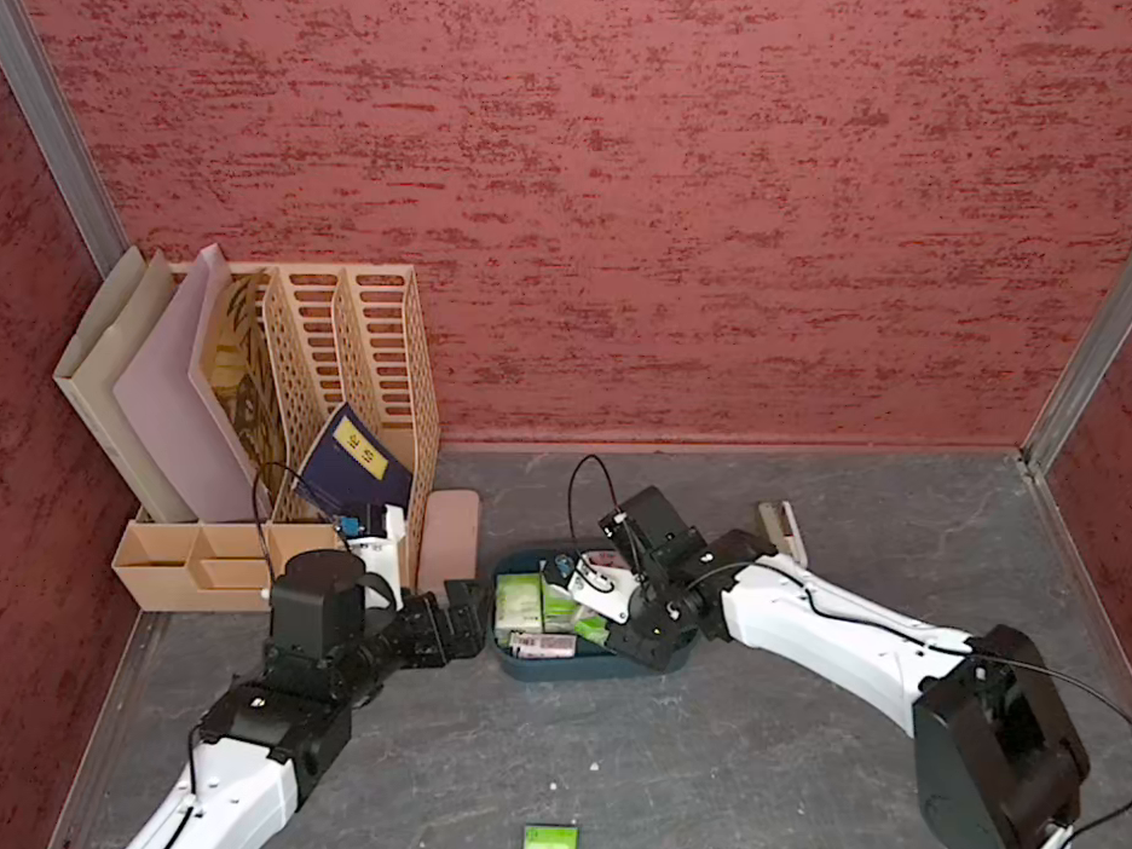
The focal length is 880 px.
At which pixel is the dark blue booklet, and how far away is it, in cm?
(348, 469), 106.8 cm
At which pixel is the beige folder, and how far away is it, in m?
(104, 347), 0.904 m
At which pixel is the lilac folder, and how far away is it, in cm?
(159, 390), 92.0 cm
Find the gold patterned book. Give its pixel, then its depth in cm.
(236, 373), 101.8 cm
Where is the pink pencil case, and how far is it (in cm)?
(450, 548), 109.7 cm
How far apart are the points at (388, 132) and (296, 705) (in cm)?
62.8
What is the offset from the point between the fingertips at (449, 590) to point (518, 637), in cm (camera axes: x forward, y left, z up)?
14.7, -5.4, -6.3
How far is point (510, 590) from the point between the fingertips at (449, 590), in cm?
17.7
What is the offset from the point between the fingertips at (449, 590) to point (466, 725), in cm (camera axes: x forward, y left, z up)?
13.8, 0.2, -15.8
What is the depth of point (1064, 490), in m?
1.23
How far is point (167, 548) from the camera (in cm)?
102.8
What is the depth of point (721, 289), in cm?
106.7
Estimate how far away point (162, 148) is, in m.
0.94
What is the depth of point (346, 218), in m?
1.00
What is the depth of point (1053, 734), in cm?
54.5
